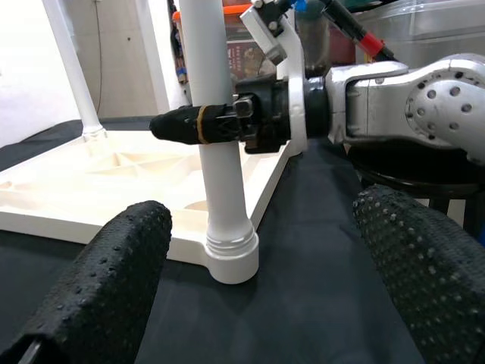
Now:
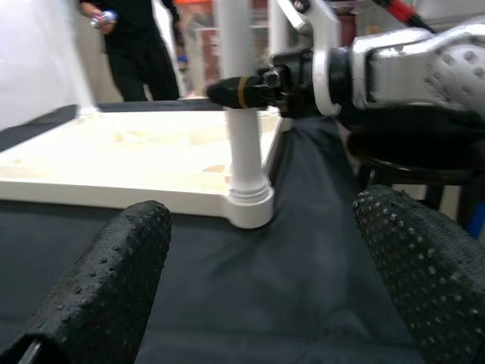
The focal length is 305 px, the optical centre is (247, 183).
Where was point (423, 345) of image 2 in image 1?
on the gripper
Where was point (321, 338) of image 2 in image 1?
out of view
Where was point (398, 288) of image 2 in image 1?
on the gripper
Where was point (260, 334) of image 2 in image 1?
out of view
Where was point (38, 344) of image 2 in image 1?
on the gripper
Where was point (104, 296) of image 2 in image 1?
on the gripper
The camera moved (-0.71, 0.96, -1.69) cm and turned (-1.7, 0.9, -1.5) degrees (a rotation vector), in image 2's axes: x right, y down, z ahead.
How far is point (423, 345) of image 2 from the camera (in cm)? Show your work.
Same point in image 1: it moves with the camera, so can't triangulate
Depth by eye ~ 7.1 cm
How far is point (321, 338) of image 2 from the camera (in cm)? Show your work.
Same point in image 1: out of view, so can't triangulate
Depth by eye ~ 24.7 cm
